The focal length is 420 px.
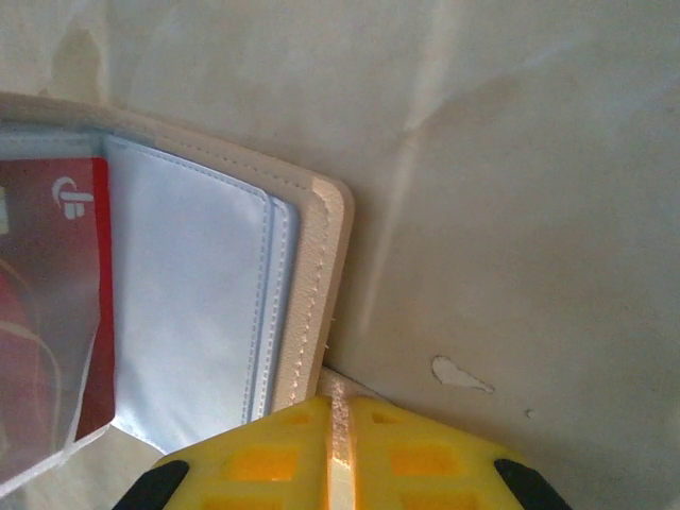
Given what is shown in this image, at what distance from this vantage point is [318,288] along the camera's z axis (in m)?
0.08

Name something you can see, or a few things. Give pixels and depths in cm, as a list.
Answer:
- red card (53, 287): 9.9 cm
- card holder (310, 255): 8.1 cm

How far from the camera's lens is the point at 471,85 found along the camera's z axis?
2.56 inches

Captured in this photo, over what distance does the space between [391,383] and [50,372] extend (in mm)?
86

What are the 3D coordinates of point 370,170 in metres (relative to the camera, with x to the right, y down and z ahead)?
(0.006, -0.017, 0.078)

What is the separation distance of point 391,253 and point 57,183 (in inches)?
3.04

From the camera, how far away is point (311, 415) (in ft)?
0.26

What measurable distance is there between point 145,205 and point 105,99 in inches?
1.51

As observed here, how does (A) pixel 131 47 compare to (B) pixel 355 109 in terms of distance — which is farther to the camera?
(A) pixel 131 47

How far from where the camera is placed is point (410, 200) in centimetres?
7.5

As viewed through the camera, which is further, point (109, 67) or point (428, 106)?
point (109, 67)

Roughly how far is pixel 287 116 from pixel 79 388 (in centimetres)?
9.3

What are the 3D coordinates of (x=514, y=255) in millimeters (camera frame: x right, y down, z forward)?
(29, -1, 68)

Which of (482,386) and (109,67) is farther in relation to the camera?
(109,67)

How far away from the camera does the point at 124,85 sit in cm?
10.8

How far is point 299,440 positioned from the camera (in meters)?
0.07

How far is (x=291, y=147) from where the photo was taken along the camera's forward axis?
0.09m

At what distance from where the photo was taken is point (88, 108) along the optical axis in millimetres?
99
